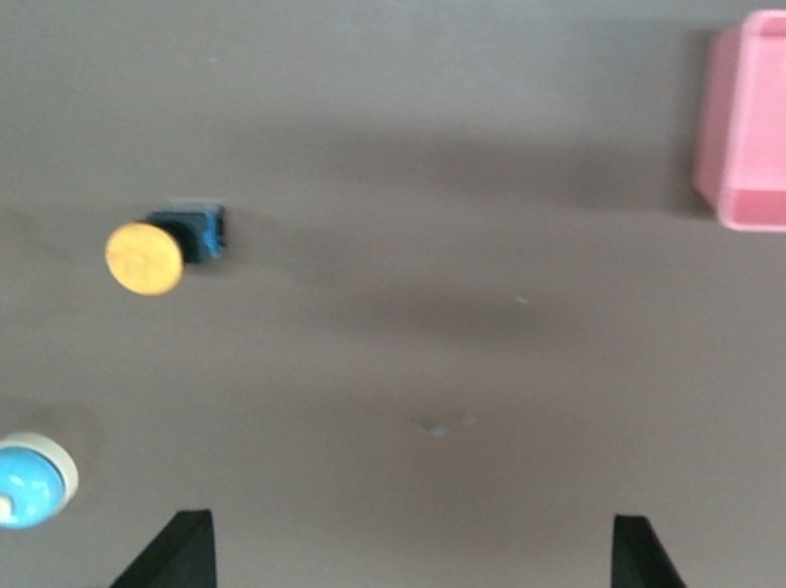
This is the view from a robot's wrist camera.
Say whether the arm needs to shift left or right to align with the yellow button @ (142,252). left
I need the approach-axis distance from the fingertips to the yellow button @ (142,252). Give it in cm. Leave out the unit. 19.8
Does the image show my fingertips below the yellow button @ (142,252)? yes
